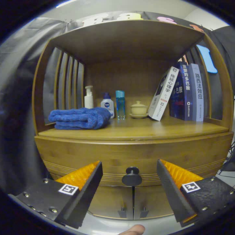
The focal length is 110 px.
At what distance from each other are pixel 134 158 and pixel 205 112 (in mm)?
307

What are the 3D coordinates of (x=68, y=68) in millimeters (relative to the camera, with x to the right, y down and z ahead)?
(-221, -243, 384)

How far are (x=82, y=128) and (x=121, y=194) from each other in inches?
9.06

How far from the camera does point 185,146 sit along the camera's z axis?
17.7cm

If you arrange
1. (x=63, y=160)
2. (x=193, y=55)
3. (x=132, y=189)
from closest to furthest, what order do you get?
(x=132, y=189) → (x=63, y=160) → (x=193, y=55)

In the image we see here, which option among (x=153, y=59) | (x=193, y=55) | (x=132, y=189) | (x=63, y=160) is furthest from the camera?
(x=153, y=59)

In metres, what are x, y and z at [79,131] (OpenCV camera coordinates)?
(-0.102, 0.041, 0.272)

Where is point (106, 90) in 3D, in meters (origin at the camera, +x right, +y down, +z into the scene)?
(-0.063, -0.169, 0.561)

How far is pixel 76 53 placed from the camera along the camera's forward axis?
392 millimetres

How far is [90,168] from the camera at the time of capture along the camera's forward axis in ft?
0.392

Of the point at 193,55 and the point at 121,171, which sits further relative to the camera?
the point at 193,55

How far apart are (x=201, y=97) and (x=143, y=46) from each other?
1.137 ft

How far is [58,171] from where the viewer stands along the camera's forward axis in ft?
0.762

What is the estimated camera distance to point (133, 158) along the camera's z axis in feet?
0.648

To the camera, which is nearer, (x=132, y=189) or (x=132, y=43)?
(x=132, y=189)

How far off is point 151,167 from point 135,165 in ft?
0.118

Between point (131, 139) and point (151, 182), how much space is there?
13.1 cm

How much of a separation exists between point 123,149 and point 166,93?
0.936 ft

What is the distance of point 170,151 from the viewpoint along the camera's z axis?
183 millimetres

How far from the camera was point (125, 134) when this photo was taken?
226mm

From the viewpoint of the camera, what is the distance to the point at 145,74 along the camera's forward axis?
20.56 inches

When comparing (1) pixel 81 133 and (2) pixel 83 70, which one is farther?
(2) pixel 83 70

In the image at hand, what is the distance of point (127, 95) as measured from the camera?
1.798ft
